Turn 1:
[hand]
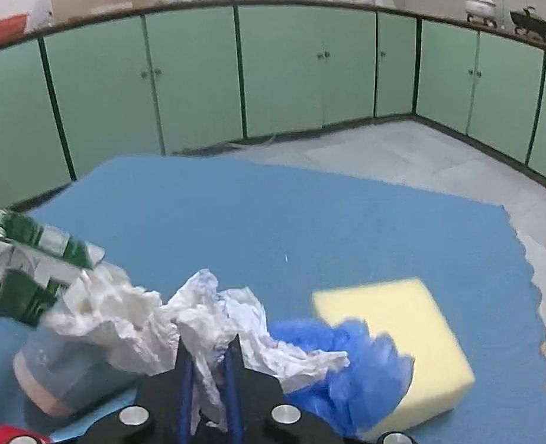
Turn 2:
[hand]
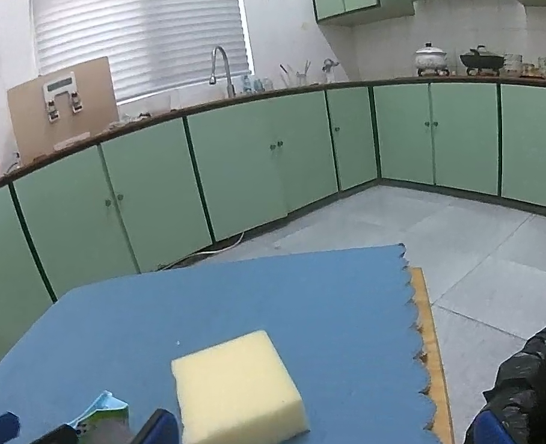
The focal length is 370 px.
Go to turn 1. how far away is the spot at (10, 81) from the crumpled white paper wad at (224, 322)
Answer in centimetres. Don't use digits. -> one hundred fifty-four centimetres
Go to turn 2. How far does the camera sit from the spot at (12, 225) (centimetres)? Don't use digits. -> one hundred thirty-two centimetres
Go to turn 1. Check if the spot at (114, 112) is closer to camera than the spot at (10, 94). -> no
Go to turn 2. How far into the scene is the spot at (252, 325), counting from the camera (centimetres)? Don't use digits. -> thirty-five centimetres
